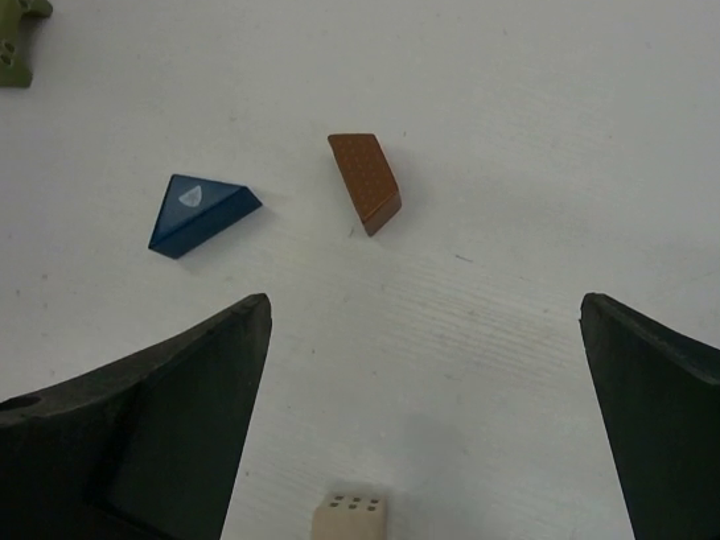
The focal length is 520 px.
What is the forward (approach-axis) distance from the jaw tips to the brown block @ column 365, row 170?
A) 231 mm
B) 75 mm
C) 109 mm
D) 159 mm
C) 109 mm

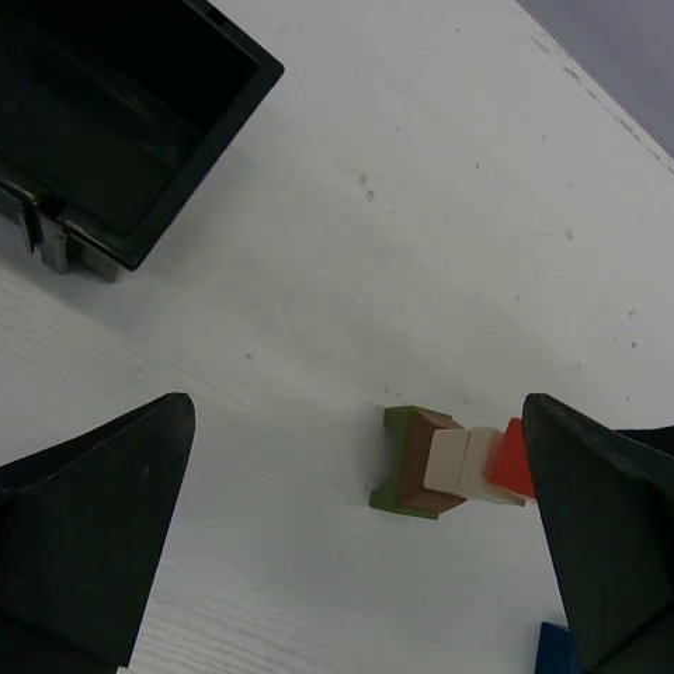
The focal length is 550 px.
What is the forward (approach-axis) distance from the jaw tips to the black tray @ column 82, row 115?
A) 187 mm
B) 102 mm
A) 187 mm

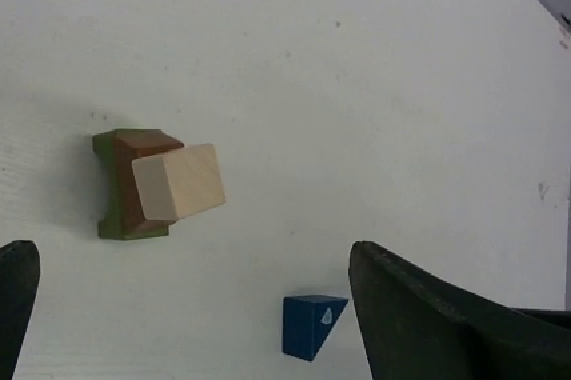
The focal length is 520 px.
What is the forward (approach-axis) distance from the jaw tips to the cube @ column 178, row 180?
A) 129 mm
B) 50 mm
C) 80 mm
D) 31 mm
C) 80 mm

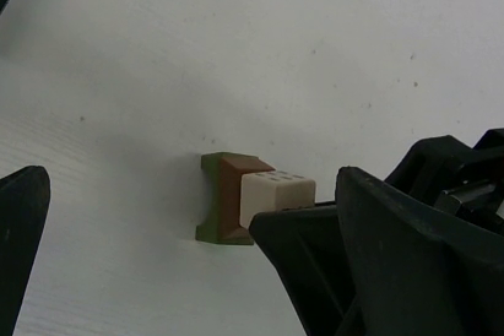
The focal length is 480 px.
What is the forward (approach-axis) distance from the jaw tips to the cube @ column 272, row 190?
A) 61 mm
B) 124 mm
A) 61 mm

